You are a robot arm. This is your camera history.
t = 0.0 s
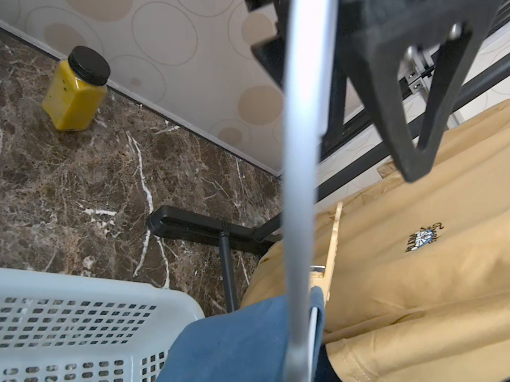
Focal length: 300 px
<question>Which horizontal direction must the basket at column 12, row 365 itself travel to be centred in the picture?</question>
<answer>Right</answer>
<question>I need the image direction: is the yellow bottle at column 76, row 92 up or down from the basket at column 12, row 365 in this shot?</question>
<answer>Up</answer>
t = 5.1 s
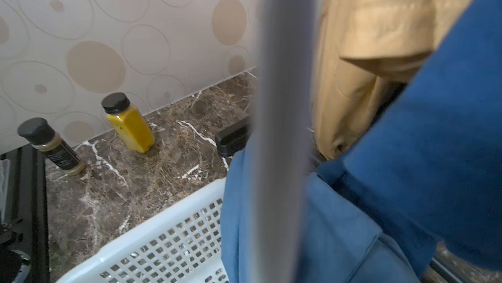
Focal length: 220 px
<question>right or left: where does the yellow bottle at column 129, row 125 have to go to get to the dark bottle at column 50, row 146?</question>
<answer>Left</answer>
